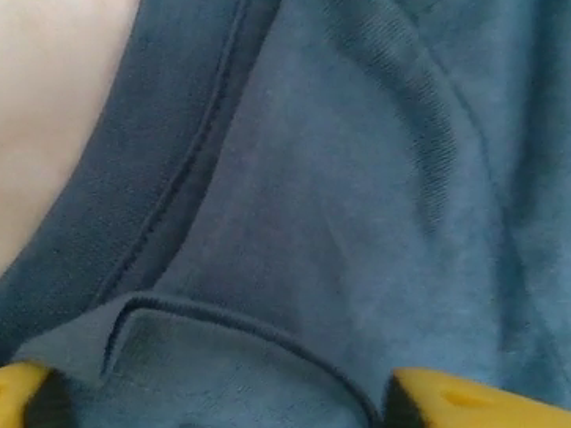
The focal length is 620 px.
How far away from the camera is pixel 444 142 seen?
11.0 cm

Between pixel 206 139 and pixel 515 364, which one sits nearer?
pixel 206 139

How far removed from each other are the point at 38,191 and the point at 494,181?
0.267ft

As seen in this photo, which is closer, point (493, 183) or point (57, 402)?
point (57, 402)

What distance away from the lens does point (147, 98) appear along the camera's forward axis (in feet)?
0.34

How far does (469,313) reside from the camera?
12.9 centimetres

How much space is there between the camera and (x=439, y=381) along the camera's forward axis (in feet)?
0.29

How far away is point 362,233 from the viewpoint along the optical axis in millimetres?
114

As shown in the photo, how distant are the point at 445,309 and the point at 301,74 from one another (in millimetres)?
55

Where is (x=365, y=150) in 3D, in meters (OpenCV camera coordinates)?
(0.014, -0.011, 0.110)

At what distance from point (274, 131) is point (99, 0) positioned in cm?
3.7

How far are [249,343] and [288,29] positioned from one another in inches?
2.14

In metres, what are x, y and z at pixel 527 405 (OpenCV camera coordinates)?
(0.030, 0.024, 0.083)

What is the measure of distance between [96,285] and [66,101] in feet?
0.10

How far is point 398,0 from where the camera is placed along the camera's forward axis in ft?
0.33

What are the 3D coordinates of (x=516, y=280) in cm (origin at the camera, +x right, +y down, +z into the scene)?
(4.3, 1.2, 12.3)

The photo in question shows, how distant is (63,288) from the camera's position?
0.10 meters

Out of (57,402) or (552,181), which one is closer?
(57,402)

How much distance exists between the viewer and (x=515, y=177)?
0.12 meters

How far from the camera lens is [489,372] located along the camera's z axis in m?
0.13

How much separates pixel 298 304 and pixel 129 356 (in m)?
0.03
